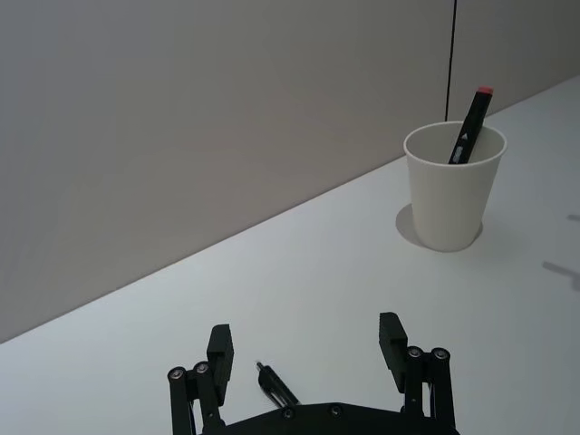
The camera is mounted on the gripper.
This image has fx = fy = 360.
[request] Give the range difference of the surface at column 560, row 120 relative to the surface at column 111, row 24. [m]
[reply] 0.257
[request] is the surface at column 129, row 385 nearer to camera compared to the surface at column 474, row 33
Write 1 for yes and 0 for no.
[reply] 1
[request] Looking from the camera, how much further away is the surface at column 449, row 34 than the surface at column 498, row 335, in m?
[reply] 0.183
